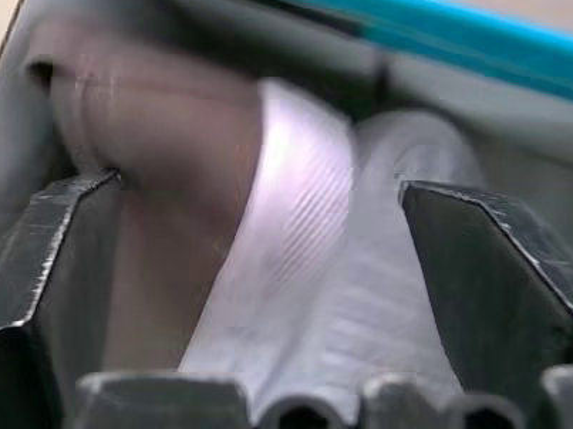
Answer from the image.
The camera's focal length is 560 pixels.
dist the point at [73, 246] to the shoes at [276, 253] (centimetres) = 4.8
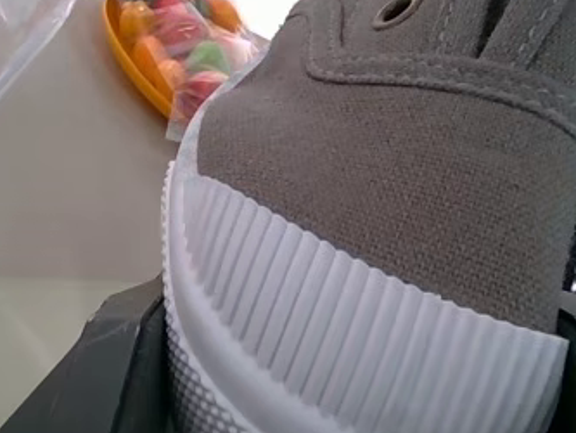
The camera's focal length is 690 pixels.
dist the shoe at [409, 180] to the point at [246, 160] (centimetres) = 1.8
